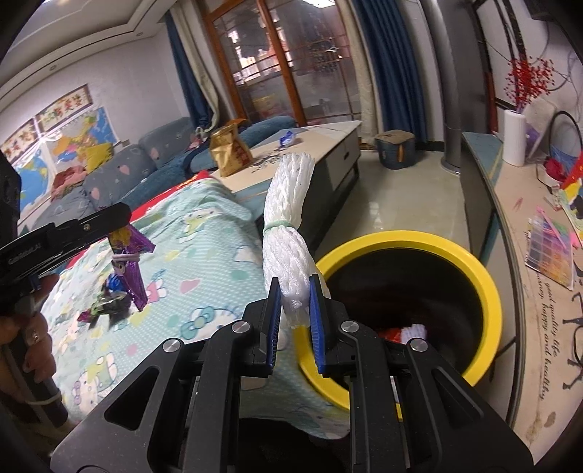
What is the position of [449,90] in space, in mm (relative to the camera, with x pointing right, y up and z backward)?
(1055, 943, -987)

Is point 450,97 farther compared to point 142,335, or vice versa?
point 450,97

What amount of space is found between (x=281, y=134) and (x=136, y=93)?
2595 mm

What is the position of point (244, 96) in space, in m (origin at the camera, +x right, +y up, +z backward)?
(-0.604, 1.746, -2.487)

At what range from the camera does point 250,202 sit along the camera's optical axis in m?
0.777

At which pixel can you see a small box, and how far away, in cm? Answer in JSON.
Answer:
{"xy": [395, 148], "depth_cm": 143.9}

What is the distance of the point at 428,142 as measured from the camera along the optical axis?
159.0 centimetres

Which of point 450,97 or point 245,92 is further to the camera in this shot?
point 245,92

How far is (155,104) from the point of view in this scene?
2.504m

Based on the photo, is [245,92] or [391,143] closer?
[391,143]

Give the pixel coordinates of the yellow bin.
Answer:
[488,291]

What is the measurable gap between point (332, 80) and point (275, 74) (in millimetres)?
681

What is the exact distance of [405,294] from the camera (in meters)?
0.352

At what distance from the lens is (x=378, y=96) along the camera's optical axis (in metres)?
1.506

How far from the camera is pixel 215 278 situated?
27.0cm

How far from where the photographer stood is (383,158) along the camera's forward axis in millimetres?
1574

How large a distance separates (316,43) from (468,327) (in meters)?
2.554

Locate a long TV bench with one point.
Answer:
(510,225)

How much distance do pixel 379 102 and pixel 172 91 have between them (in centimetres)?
304.0

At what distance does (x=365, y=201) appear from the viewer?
133.6 centimetres
